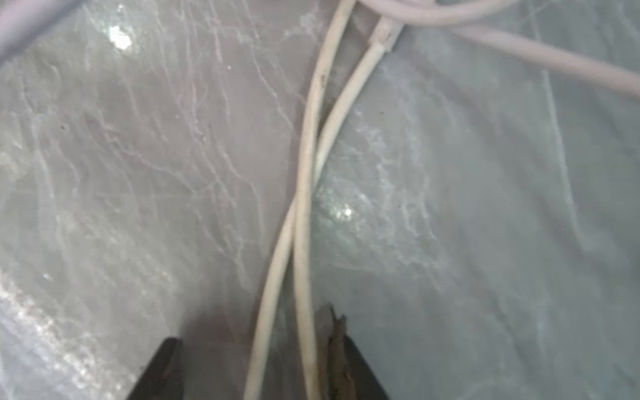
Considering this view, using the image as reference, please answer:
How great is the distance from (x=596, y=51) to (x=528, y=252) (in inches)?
2.12

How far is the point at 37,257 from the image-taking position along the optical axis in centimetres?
9.5

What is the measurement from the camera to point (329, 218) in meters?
0.106

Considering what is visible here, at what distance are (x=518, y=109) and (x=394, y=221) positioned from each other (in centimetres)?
4.4

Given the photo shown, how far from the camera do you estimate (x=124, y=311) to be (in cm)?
9.9

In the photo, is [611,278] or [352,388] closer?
[352,388]

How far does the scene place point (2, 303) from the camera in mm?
94

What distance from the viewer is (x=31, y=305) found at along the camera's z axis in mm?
95

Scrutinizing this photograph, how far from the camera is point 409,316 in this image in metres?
0.111

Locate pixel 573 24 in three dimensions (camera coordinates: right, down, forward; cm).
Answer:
(6.8, -4.5, 11.4)

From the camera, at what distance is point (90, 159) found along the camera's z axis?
0.096 metres

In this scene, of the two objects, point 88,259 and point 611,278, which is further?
point 611,278

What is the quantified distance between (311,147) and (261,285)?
0.115 ft

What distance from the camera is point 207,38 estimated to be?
99 mm

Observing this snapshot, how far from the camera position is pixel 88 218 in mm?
96

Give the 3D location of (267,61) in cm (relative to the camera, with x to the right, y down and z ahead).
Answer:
(-1.4, -3.5, 10.2)

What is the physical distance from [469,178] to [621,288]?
0.045m

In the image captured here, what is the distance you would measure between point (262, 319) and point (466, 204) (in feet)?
0.194

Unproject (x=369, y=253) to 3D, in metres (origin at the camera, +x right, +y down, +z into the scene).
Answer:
(0.012, 0.012, 0.108)

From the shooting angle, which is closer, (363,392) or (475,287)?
(363,392)

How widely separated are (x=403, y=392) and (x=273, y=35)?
0.297 feet
